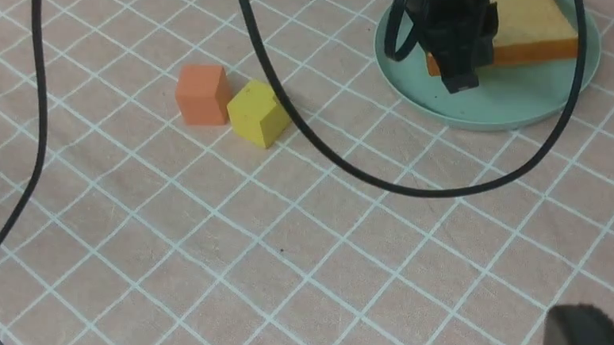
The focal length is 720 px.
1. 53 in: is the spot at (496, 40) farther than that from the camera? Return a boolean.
False
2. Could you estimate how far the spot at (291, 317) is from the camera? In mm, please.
About 494 mm
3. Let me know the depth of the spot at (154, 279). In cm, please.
About 52.6 cm
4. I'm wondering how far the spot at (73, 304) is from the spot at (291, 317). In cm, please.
About 15.9 cm
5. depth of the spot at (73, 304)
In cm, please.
About 52.1 cm
